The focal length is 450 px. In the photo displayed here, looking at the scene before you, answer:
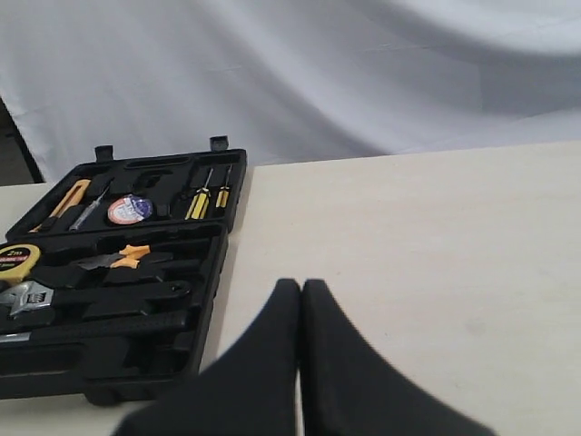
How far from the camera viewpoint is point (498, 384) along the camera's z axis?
0.316 metres

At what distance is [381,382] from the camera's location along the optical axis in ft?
0.227

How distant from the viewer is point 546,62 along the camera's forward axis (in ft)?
3.497

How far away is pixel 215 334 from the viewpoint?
0.389 metres

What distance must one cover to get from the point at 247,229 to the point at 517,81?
0.875 metres

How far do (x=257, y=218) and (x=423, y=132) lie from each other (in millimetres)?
733

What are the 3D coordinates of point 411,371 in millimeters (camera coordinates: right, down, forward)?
(91, 128, 335)

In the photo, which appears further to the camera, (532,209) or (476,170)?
(476,170)

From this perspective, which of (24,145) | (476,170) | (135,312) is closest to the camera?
(135,312)

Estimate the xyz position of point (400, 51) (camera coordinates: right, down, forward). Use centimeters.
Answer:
(26.2, -35.0, 106.3)

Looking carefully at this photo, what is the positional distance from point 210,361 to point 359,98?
0.884 m

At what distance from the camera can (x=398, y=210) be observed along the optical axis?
541mm

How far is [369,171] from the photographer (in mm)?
646

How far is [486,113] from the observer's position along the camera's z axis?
112.6 centimetres

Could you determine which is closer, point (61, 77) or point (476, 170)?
point (476, 170)

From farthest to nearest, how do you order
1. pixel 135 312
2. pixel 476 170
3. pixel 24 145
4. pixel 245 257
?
pixel 24 145
pixel 476 170
pixel 245 257
pixel 135 312

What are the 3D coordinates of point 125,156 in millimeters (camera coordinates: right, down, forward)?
(-437, -114, 1197)

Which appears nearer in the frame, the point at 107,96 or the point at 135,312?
the point at 135,312

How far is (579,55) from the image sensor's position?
3.470 feet

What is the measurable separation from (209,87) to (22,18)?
442 mm

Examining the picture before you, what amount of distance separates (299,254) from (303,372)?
0.384 metres

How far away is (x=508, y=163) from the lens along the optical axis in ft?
2.026

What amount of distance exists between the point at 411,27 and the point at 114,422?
98.9cm
